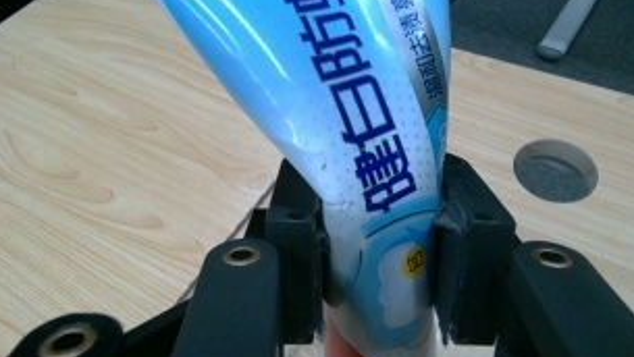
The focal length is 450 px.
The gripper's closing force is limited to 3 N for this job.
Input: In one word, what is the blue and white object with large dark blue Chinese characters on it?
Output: Tube
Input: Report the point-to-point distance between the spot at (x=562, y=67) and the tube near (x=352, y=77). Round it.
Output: 52 inches
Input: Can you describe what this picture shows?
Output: A black two-fingered gripper is holding a blue and white tube with Chinese lettering above a light wood-grain surface that has a round hole in it.
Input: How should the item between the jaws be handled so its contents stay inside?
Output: Hold it gently but firmly, without squeezing too hard.
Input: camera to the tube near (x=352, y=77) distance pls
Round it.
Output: 3 inches
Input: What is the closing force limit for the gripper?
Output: The closing force limit is 3 N.
